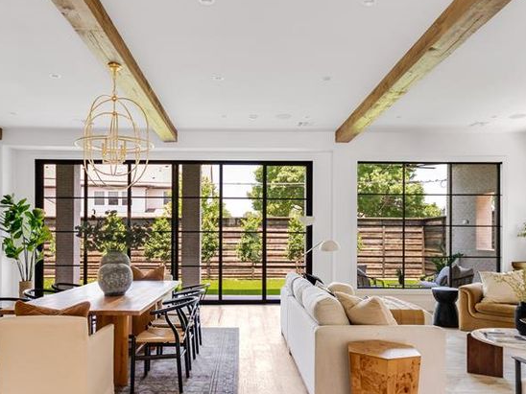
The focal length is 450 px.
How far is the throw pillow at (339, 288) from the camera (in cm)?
439.3
